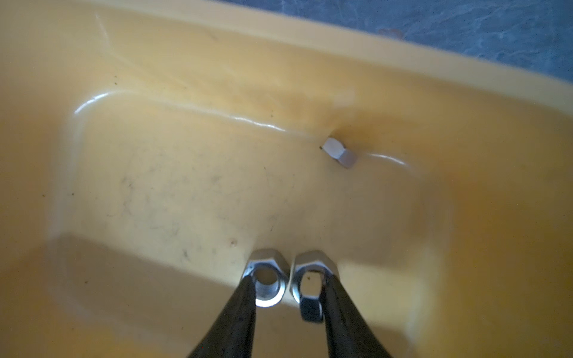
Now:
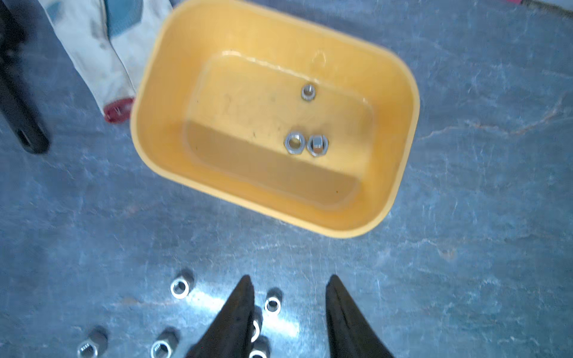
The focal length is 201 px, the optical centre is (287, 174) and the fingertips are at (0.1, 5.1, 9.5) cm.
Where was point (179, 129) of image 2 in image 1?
[43, 258]
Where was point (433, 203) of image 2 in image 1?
out of view
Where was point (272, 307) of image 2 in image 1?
out of view
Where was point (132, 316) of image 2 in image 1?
out of view
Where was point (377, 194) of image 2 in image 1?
out of view
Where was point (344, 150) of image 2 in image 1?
[375, 279]
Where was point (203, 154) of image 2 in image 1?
[97, 298]
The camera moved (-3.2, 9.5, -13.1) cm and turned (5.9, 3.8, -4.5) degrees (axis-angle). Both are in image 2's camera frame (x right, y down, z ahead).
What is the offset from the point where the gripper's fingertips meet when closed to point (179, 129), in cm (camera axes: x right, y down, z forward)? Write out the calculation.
In image 1: (43, 258)
Lens distortion: small
With the camera's turn undone = (43, 258) rotated by (-5.9, -3.8, 4.5) degrees = (-14, 270)
Parallax in x = -14 - 179 = -193 px
Pixels from centre = -14 - 287 = -301 px
Depth = (focal length · move right - pixels from centre · move ahead) / parallax = (201 · (-3.2) - (-301) · (-13.1)) / (-193) = (-643.2 - 3943.1) / (-193) = -4586.3 / (-193) = 23.8 cm
Right of the camera ≈ -12.8 cm
Down from the camera ≈ -5.0 cm
Offset = (right, down, depth) - fingertips = (-12.8, -5.0, 23.8) - (0.1, 5.1, 9.5) = (-12.9, -10.1, 14.3) cm
Is that point where the fingertips would close? no
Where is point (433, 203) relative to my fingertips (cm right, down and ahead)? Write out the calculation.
In image 1: out of view, so can't triangulate
Depth by eye ≈ 24.0 cm
Right of the camera ≈ 17.5 cm
Down from the camera ≈ 3.3 cm
Offset = (right, down, depth) - fingertips = (17.5, 3.3, 24.0) - (0.1, 5.1, 9.5) = (17.4, -1.8, 14.5) cm
Is that point where the fingertips would close? no
